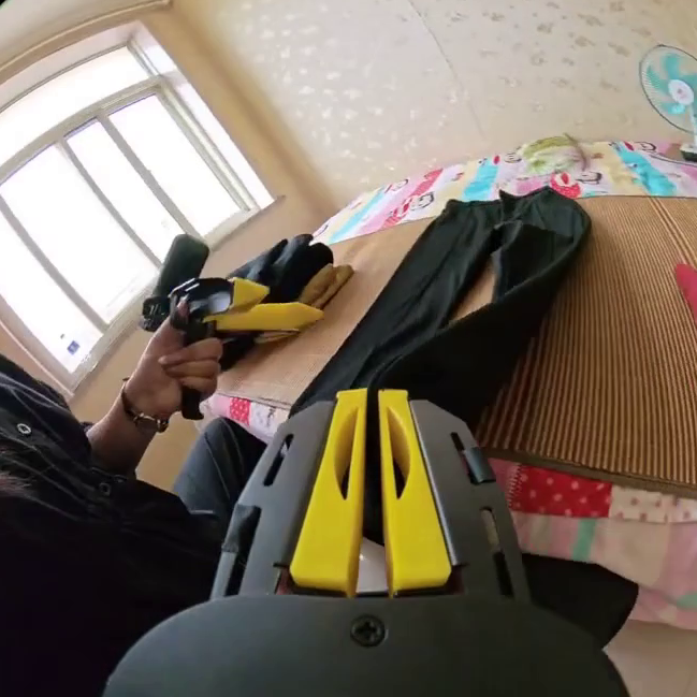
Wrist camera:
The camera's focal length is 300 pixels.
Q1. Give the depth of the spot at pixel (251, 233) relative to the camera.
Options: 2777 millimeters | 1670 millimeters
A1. 1670 millimeters

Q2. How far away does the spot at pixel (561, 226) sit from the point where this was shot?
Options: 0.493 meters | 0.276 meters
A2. 0.493 meters

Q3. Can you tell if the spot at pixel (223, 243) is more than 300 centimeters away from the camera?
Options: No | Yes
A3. No

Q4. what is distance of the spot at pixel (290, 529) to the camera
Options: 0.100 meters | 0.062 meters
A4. 0.062 meters

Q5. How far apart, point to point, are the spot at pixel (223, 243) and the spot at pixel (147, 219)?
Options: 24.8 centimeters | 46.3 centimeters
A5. 46.3 centimeters

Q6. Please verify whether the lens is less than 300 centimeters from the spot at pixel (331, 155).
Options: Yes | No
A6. Yes

